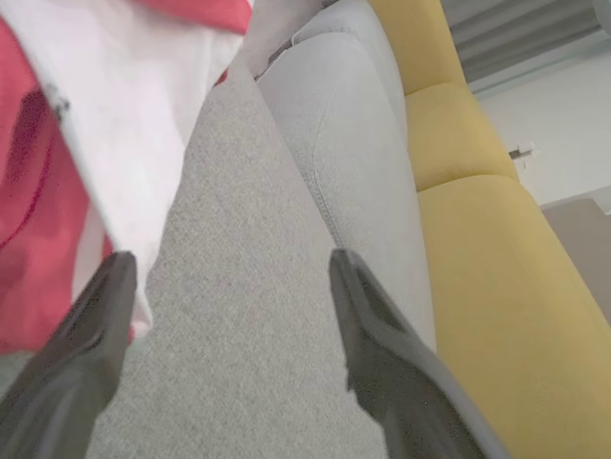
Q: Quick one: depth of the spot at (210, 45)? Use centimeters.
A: 17.6 centimeters.
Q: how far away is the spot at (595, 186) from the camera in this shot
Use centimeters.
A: 194.2 centimeters.
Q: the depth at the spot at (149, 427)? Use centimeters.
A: 16.1 centimeters.
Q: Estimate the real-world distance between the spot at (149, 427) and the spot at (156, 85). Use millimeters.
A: 116 millimeters.
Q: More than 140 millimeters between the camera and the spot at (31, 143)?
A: No.
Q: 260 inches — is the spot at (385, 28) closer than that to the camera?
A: Yes.
